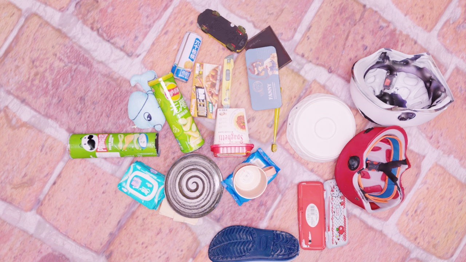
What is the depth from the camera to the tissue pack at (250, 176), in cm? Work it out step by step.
Edges: (231, 196), (271, 160)
Real size across the view: about 15.2 cm
Size in the image = sqrt((271 - 231)^2 + (196 - 160)^2) = 54 px
Focal length: about 330 px
Distance from the camera = focal length * real size / size in the image = 330 * 15.2 / 54 = 92.9 cm
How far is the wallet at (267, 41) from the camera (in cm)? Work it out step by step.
Edges: (255, 34), (279, 69)
Real size across the view: about 12.1 cm
Size in the image = sqrt((279 - 255)^2 + (69 - 34)^2) = 42 px
Distance from the camera = focal length * real size / size in the image = 330 * 12.1 / 42 = 95.1 cm
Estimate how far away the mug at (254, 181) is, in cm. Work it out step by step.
Edges: (233, 173), (275, 173)
Real size across the view: about 11.0 cm
Size in the image = 275 - 233 = 42 px
Distance from the camera = focal length * real size / size in the image = 330 * 11.0 / 42 = 86.4 cm
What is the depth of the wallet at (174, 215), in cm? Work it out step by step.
Edges: (161, 203), (196, 224)
Real size across the view: about 11.7 cm
Size in the image = sqrt((196 - 161)^2 + (224 - 203)^2) = 41 px
Distance from the camera = focal length * real size / size in the image = 330 * 11.7 / 41 = 94.2 cm
